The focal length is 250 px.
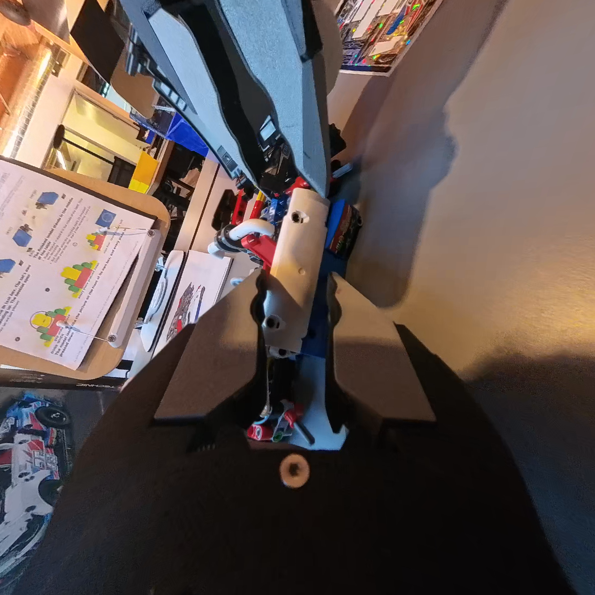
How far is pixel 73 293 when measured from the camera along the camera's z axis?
421mm

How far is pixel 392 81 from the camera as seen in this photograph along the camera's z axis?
0.187 meters

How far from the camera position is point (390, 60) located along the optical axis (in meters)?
0.196

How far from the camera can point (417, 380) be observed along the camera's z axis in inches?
2.86

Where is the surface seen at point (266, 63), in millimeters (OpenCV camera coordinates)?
(-13, -97, 103)

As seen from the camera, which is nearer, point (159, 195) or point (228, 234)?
point (228, 234)

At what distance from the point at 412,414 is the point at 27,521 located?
73.0 centimetres

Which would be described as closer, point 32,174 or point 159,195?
point 32,174

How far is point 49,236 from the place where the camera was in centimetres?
42.7

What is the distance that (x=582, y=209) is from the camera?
0.294 ft

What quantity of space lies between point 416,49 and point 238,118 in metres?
0.145

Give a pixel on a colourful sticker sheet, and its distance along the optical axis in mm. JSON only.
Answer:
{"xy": [380, 32], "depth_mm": 218}

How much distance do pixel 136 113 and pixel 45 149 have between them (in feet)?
17.371

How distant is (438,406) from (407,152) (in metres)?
0.154

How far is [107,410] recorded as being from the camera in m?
0.065

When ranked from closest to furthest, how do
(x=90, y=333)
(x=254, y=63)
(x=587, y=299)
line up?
(x=587, y=299) → (x=254, y=63) → (x=90, y=333)

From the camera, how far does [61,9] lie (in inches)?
164.56

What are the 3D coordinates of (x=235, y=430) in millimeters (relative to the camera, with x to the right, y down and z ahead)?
(-15, 32, 60)
